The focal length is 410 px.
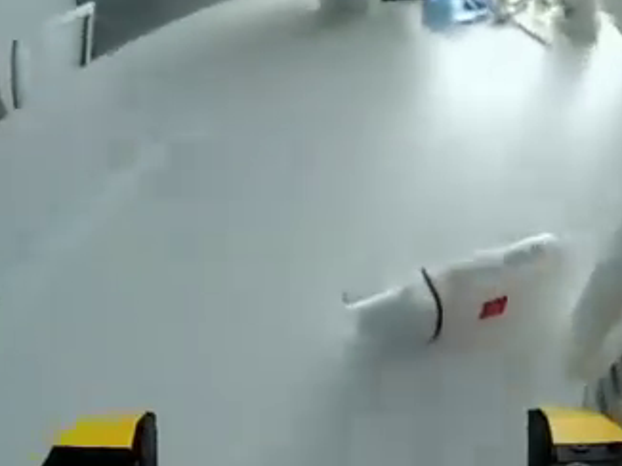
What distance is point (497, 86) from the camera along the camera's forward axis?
16.07 inches

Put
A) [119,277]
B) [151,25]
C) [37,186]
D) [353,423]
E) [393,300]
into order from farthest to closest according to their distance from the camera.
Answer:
[151,25], [37,186], [119,277], [393,300], [353,423]

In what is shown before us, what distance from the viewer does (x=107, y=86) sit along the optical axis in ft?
1.990

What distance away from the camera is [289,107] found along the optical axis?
41.0 centimetres

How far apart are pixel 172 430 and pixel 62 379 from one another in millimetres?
85

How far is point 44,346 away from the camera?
0.700 ft

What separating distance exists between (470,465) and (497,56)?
53.6 cm

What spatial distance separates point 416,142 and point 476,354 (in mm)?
203

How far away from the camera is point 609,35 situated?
0.625 m

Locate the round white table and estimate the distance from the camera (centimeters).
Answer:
(157,212), 30.1 centimeters

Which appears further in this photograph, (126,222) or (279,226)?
(126,222)

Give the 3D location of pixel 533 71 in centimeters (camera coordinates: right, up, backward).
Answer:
(29.1, 21.6, -44.5)

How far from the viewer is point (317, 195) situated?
0.290 meters

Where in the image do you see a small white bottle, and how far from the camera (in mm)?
(453, 304), 175 mm

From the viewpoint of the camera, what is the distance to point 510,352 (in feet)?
0.580

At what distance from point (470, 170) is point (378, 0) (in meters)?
0.653

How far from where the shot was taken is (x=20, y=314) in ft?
0.779

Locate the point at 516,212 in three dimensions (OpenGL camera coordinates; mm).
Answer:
(139, 14, -251)

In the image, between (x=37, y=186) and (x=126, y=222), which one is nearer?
(x=126, y=222)
